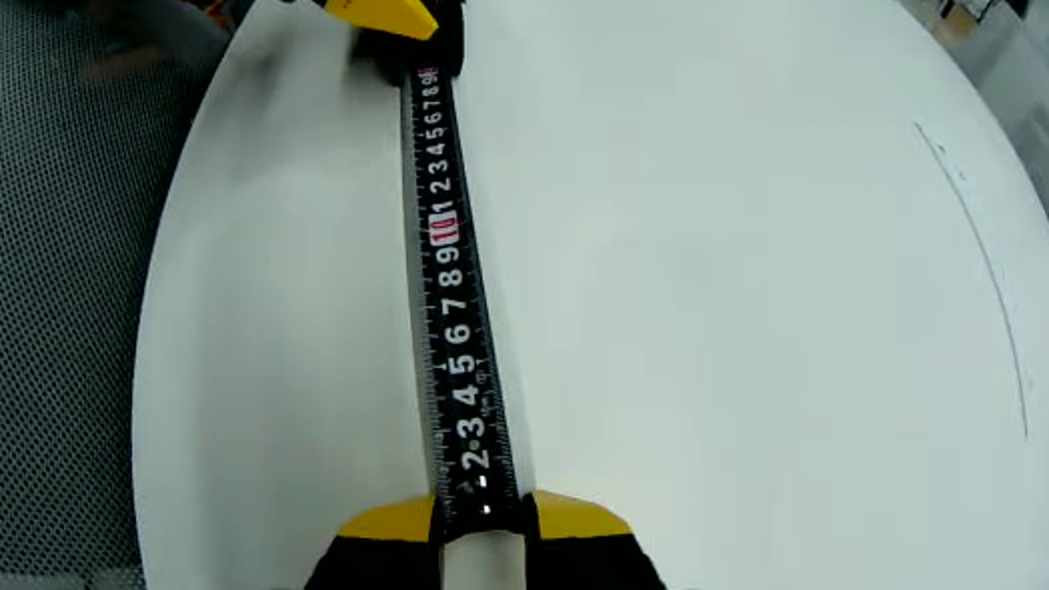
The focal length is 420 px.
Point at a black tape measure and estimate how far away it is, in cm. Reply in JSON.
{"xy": [465, 417], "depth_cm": 12.2}
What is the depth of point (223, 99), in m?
0.215
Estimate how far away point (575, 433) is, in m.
0.137
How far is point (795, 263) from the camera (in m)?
0.159
